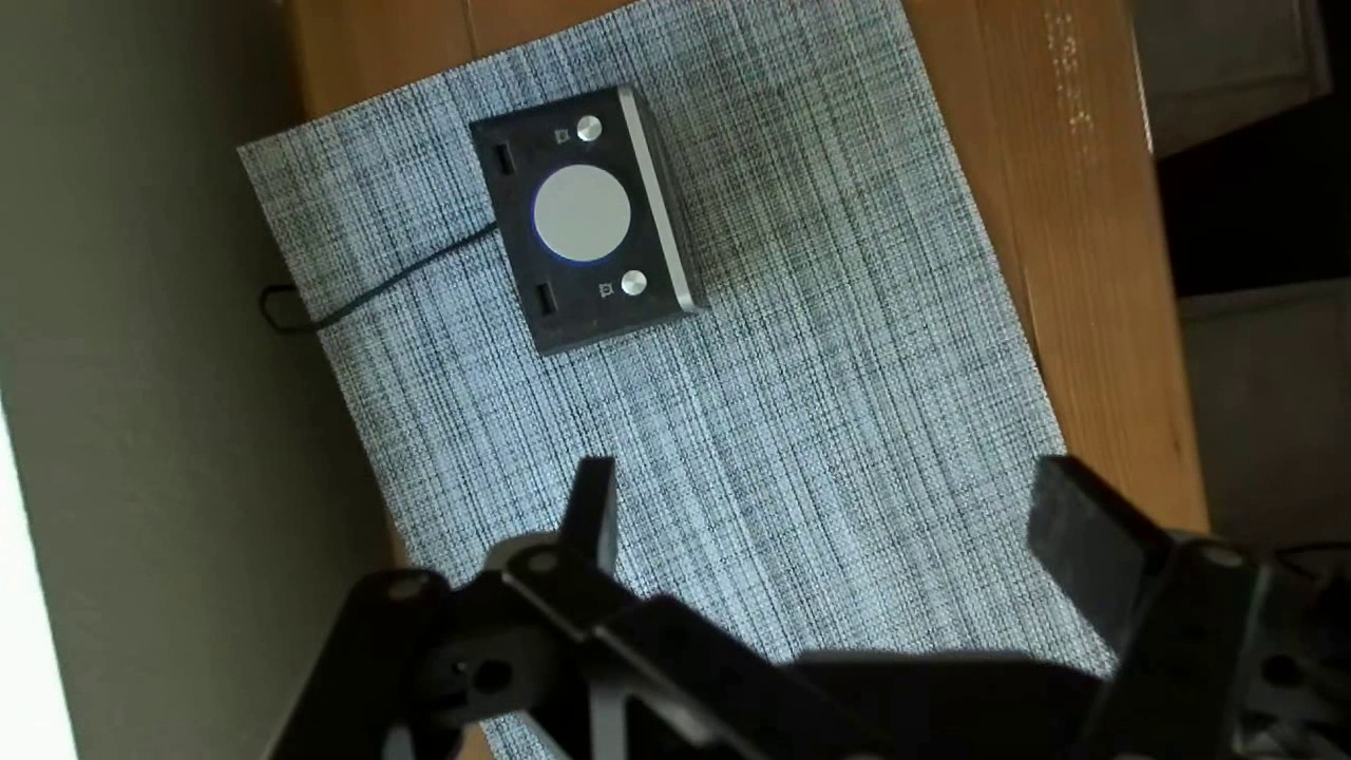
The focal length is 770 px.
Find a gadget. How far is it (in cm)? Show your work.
Location: (517, 239)
Endpoints: (553, 102), (620, 335)
Size in pixels = √((620 − 553)² + (335 − 102)²) = 242 px
Actual size ≈ 10.0 cm
Depth = focal length × actual size ÷ size in pixels = 770 × 10.0 ÷ 242 = 31.8 cm
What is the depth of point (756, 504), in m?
0.394
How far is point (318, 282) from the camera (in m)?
0.375
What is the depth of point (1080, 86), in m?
0.406
